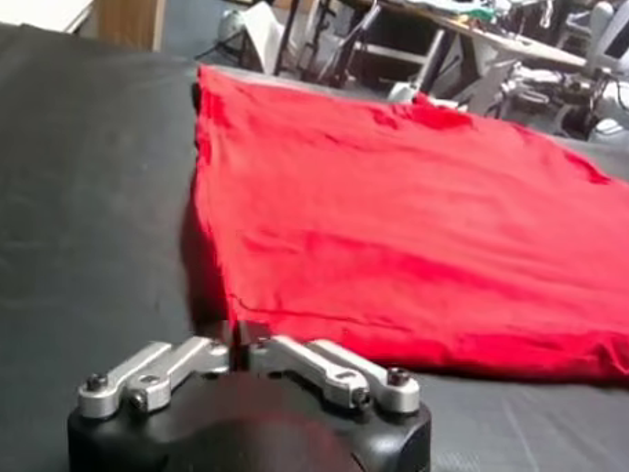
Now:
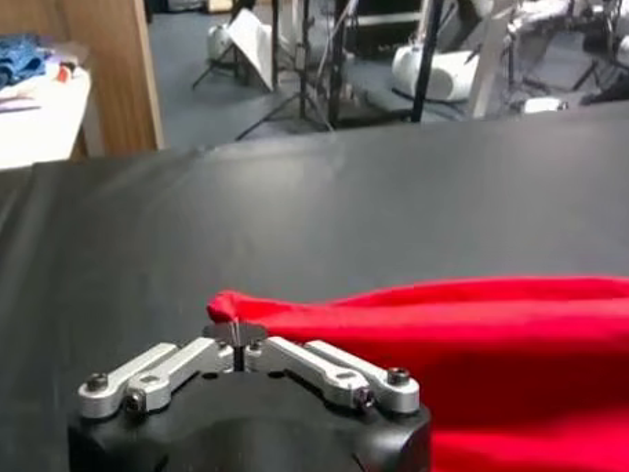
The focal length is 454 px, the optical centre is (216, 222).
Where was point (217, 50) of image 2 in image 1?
[227, 33]
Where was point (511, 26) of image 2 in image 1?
[505, 86]
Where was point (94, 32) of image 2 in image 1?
out of view
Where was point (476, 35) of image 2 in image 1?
[470, 89]
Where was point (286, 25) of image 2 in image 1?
[298, 32]
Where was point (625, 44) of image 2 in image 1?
[599, 127]
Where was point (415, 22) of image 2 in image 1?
[419, 65]
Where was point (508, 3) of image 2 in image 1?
[510, 55]
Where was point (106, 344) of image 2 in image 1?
[57, 171]
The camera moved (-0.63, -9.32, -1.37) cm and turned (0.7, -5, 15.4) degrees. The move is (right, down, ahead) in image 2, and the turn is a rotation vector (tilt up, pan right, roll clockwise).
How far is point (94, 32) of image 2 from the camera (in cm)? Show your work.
In image 1: out of view, so can't triangulate
Depth: about 106.1 cm
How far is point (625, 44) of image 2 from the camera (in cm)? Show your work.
In image 1: (599, 127)
Lens distortion: small
With the camera's turn undone = (599, 127) rotated by (-0.7, 5, -15.4) degrees = (627, 14)
Disparity in y = 14 - 44 = -30 px
Pixels from centre = 14 - 222 = -208 px
Depth = (focal length * move down - pixels from centre * move ahead) / disparity = (454 * (-9.32) - (-208) * (-1.37)) / (-30) = (-4231.28 - 284.96) / (-30) = -4516.24 / (-30) = 150.5 cm
